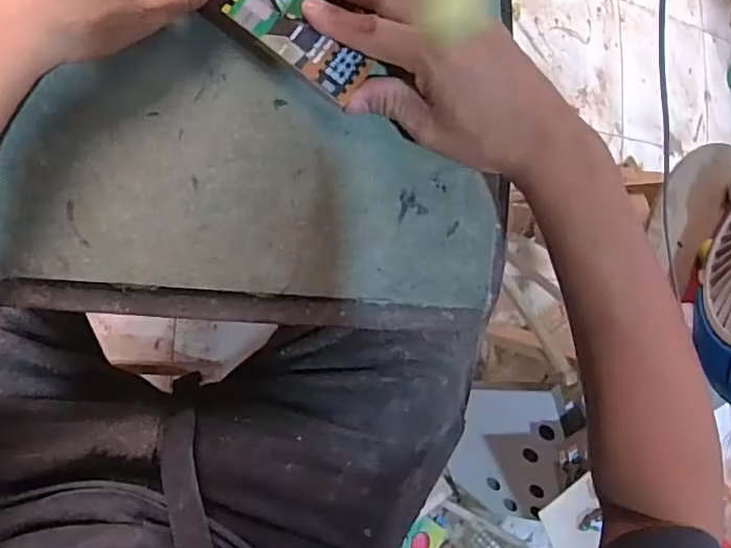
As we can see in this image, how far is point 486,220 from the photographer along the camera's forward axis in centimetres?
43.4

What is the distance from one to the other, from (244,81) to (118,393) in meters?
0.238

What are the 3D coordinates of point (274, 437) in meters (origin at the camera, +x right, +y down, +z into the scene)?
(-0.064, 0.121, 0.467)

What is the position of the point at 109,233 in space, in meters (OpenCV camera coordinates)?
(-0.147, -0.024, 0.352)

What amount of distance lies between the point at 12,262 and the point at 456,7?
297mm

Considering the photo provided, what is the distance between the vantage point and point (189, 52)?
1.174 ft

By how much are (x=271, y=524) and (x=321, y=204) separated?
23.6cm

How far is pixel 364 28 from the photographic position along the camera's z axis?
34.4 cm

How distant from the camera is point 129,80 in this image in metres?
0.348

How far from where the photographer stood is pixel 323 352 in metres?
0.500

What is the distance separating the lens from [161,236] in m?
0.363

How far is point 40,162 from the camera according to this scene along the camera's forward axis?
33.4 centimetres

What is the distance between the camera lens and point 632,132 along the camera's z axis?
1305mm

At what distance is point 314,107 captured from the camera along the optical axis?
388mm

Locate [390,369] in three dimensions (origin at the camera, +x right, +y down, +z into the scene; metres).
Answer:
(0.021, 0.071, 0.489)
